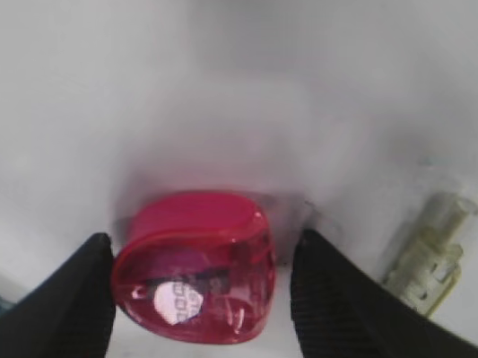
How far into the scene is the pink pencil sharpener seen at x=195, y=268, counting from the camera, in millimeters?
Roughly 107 millimeters
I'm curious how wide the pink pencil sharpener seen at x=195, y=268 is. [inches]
Roughly 1.6 inches
